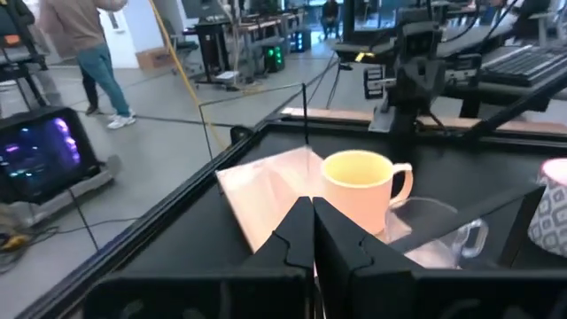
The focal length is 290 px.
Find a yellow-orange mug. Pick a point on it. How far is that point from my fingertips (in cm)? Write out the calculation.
Where the fingertips would meet: at (312, 212), depth ≈ 11.0 cm
Yellow-orange mug: at (359, 188), depth ≈ 31.7 cm
Ahead = object depth − fingertip depth = 31.7 − 11.0 = 20.7 cm
Right of the fingertips ≈ 7.1 cm
Down from the fingertips ≈ 0.9 cm
Straight-line distance = √(ahead² + right² + down²) = √(20.7² + 7.1² + 0.9²) = 21.9 cm
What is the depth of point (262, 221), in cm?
41.9
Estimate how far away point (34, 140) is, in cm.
200.3
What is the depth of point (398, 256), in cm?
6.3
